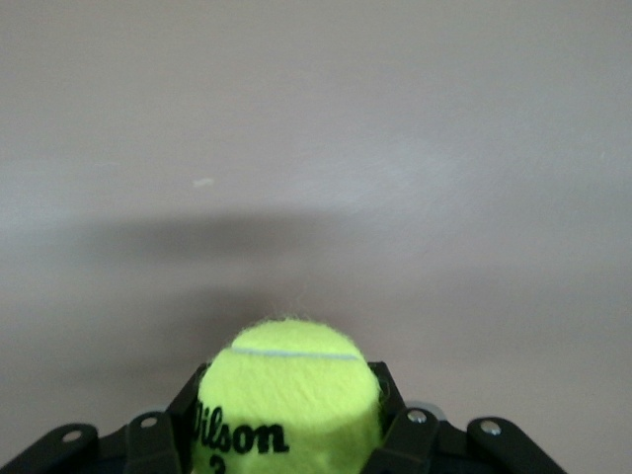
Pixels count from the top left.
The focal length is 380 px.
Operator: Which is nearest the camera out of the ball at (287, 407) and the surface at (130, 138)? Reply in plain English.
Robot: It looks like the ball at (287, 407) is nearer.
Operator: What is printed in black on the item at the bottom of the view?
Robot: "Wilson" with a number below it
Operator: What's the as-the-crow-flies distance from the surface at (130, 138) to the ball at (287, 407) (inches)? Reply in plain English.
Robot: Close to 8.7 inches.
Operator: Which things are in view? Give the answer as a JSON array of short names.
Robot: ["tennis ball", "black gripper jaws", "plain grey surface"]
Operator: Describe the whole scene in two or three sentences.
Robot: A bright yellow-green tennis ball sits between the black jaws of a gripper at the bottom of the view. Behind it is a plain, greyish surface with soft shadows and a faint shine.
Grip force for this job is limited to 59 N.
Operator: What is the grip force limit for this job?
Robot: 59 N
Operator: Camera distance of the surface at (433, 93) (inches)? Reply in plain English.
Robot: Close to 10.1 inches.
